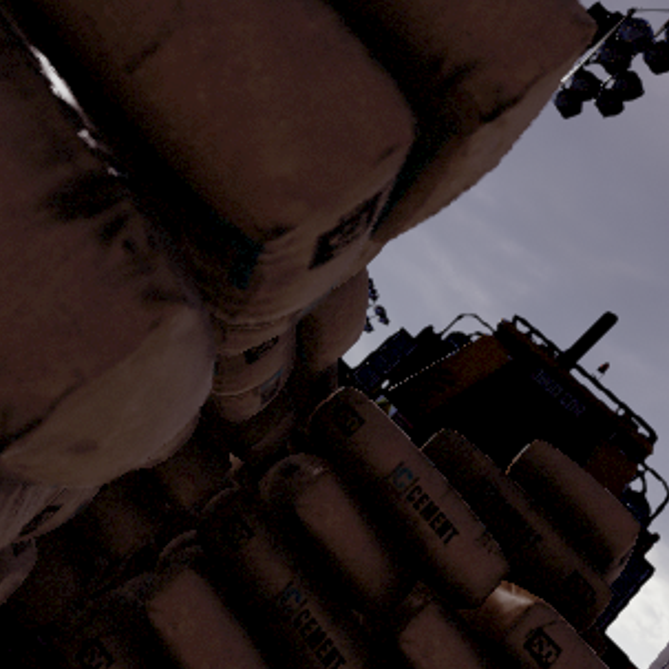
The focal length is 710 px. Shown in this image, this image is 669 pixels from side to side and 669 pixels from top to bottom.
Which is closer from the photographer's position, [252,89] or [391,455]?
[252,89]

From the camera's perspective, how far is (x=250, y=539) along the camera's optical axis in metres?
1.86

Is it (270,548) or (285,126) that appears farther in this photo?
(270,548)

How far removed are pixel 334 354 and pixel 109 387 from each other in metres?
1.09

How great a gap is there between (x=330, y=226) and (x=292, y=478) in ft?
5.19

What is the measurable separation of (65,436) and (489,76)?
1.27ft

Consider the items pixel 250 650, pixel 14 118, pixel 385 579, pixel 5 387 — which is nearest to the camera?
pixel 5 387

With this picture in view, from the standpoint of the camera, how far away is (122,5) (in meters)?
0.43

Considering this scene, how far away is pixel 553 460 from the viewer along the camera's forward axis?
2.29 metres

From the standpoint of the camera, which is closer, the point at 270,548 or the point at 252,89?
the point at 252,89

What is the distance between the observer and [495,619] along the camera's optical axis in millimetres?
1961

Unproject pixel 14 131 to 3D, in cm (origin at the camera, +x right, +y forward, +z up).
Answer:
(-20, 41, 13)

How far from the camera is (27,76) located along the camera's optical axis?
1.41 feet

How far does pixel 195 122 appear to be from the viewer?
0.44 metres

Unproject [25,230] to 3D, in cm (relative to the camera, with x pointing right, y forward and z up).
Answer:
(-18, 40, 6)

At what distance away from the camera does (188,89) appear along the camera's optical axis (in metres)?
0.44

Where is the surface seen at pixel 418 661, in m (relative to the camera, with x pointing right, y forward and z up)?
(0.18, 1.85, -0.73)

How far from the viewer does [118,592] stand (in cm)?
193

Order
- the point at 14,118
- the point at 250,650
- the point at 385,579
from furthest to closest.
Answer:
the point at 385,579, the point at 250,650, the point at 14,118

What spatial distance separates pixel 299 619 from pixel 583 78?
1309 cm

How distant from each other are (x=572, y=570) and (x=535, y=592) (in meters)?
0.12

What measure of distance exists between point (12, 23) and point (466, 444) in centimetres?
198

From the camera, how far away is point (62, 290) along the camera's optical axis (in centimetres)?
40
